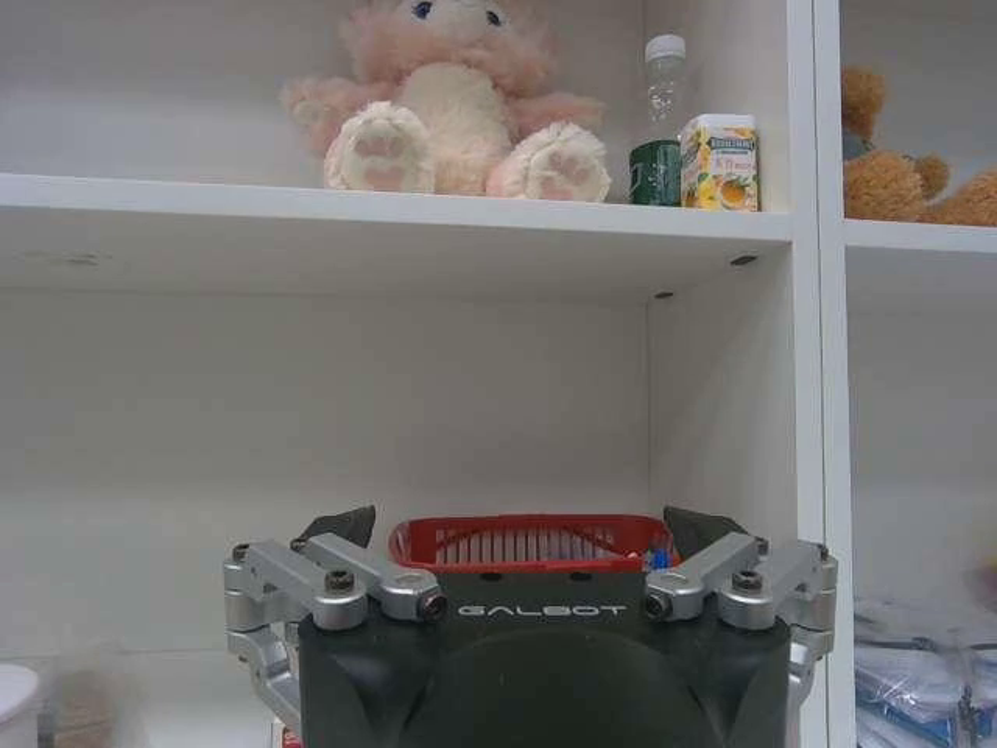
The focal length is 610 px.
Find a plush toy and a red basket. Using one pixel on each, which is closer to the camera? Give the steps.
Plush toy: pixel (452, 112), depth ≈ 46.0 cm
Red basket: pixel (514, 541), depth ≈ 57.9 cm
Compare the depths: 46.0 < 57.9
Closer: plush toy
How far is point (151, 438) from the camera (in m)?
0.548
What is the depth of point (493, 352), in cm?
59.6
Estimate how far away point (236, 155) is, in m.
0.571
